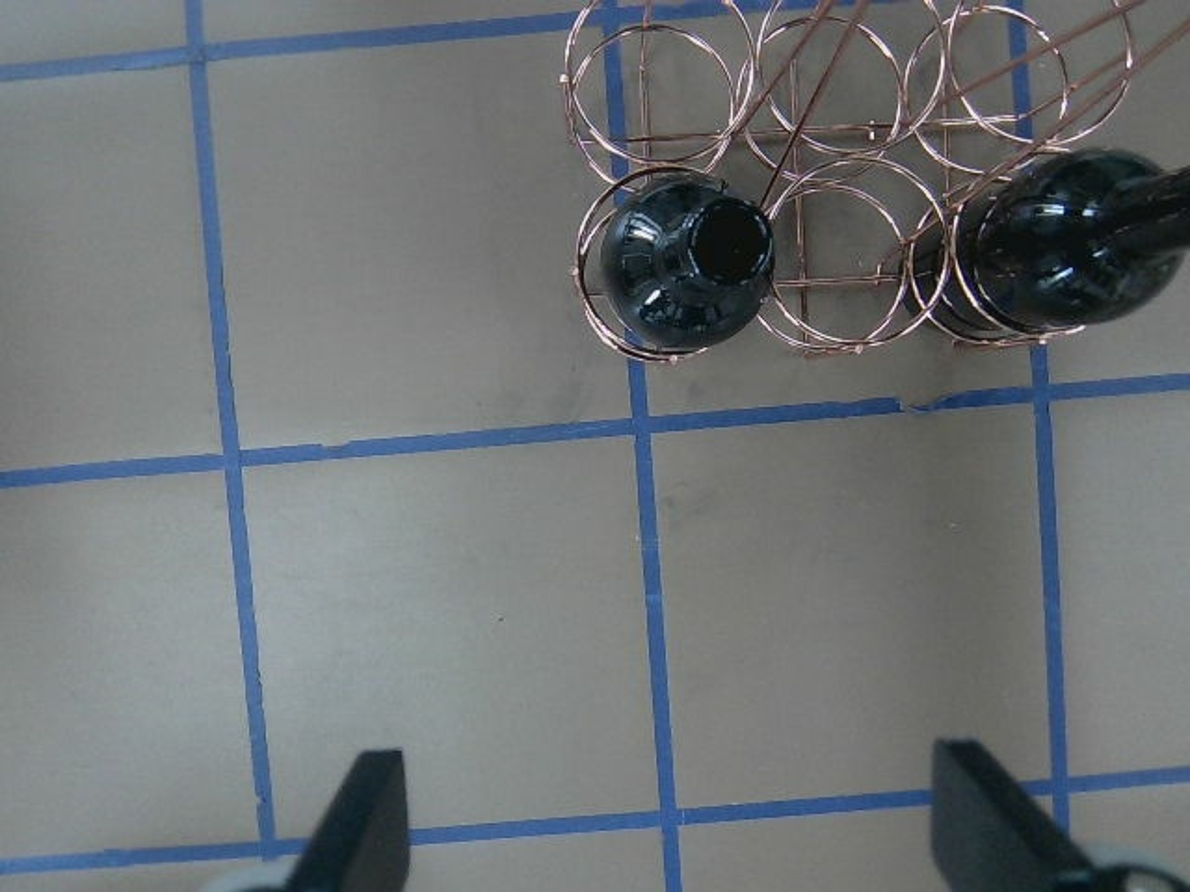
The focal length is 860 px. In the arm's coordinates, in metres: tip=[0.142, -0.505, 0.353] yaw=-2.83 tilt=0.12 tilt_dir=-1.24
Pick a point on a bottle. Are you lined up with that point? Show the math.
Bottle: at (688, 246)
Spot straight below the gripper: (623, 549)
Offset right in the image ≈ 0.017 m
Offset up in the image ≈ 0.117 m
Image right, in the arm's axes = (cos(yaw), sin(yaw)) = (cos(-2.83), sin(-2.83)) = (-0.952, -0.307)
Image up, in the arm's axes = (-sin(yaw), cos(yaw)) = (0.307, -0.952)
Move = offset right · image right + offset up · image up = 0.017 · (-0.952, -0.307) + 0.117 · (0.307, -0.952) = (0.020, -0.117) m
Target = tip + move = (0.142, -0.505) + (0.020, -0.117) = (0.162, -0.622) m
Distance to move = √(0.020² + (-0.117)²) = 0.119 m
Lined up (within 0.02 m)? 0.119 ≥ 0.02, so no
